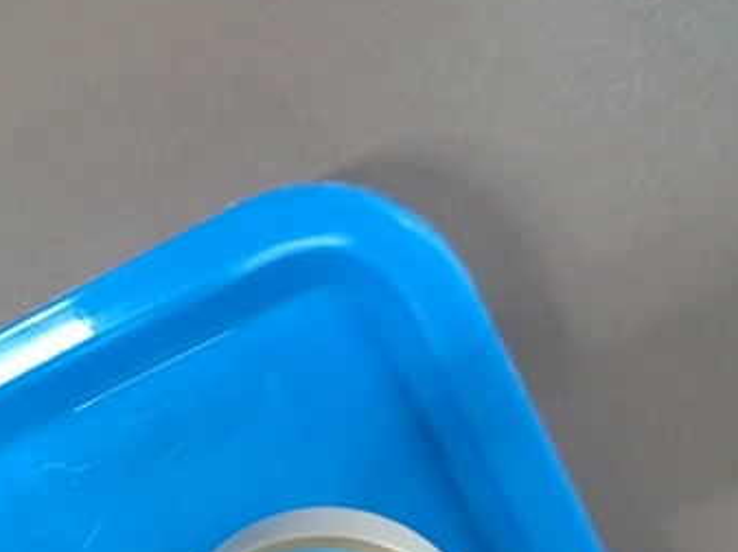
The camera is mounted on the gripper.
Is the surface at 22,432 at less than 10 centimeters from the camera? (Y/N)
N
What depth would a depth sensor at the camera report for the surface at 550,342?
Approx. 21.1 centimeters
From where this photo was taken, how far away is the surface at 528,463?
Approx. 18.1 centimeters
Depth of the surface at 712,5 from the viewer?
Approx. 20.3 centimeters
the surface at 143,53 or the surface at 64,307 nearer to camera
The surface at 64,307
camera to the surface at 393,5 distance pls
Approx. 20.9 centimeters
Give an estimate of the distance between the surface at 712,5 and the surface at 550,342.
Approx. 8.8 centimeters
